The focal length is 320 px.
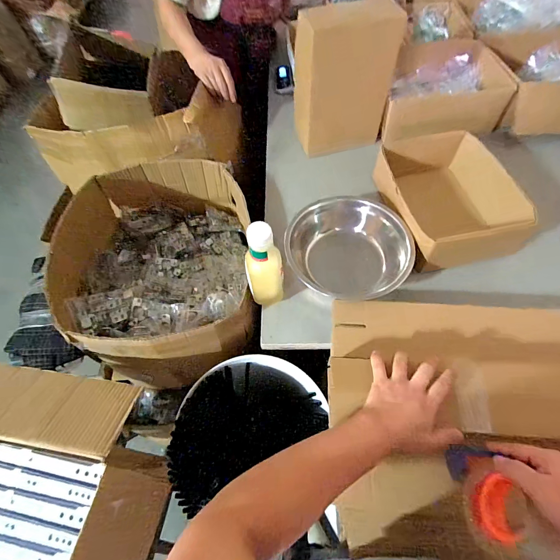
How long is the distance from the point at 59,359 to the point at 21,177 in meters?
1.000

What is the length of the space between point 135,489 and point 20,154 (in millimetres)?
1596

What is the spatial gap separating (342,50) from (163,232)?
24.64 inches

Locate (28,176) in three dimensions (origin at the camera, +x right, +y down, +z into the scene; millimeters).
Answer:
(-1171, -484, 1481)

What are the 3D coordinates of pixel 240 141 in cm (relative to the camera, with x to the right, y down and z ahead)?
(-11.9, -41.8, 95.9)

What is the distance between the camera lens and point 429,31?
1.091 metres

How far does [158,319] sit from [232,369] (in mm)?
187

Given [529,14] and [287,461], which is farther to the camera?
[529,14]

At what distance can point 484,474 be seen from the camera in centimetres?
40.6

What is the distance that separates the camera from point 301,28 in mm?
664

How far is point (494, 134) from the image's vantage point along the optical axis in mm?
857

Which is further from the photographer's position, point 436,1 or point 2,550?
point 436,1

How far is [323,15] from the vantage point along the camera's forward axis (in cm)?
62.6

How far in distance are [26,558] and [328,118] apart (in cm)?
100.0

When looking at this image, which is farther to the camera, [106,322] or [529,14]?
[529,14]

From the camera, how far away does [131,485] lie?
1.594ft

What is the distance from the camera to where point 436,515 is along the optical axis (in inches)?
16.24

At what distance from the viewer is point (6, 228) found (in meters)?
1.274

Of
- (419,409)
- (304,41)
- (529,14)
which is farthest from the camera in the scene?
(529,14)

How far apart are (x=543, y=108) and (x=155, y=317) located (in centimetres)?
132.6

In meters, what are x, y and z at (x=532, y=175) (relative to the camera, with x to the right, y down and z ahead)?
(0.666, -0.275, 0.841)

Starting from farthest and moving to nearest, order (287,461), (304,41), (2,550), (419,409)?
(304,41), (2,550), (419,409), (287,461)

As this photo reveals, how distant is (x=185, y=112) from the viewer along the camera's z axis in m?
0.805
